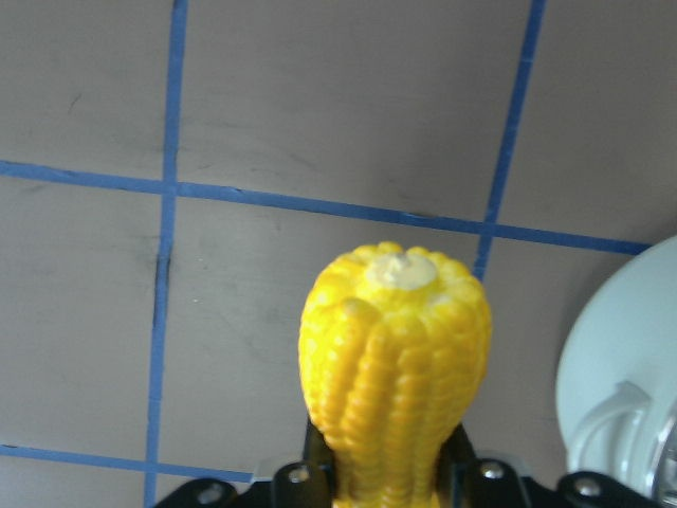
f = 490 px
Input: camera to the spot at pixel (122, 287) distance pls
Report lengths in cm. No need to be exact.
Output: Around 37 centimetres
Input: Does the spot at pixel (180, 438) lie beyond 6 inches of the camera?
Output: Yes
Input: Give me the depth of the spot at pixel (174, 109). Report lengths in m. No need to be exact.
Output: Around 0.34 metres
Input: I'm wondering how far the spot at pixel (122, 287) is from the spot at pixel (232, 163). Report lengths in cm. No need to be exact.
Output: Around 13 centimetres
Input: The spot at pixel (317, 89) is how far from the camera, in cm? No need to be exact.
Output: Around 34 centimetres
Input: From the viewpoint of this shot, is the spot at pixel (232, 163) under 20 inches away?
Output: Yes
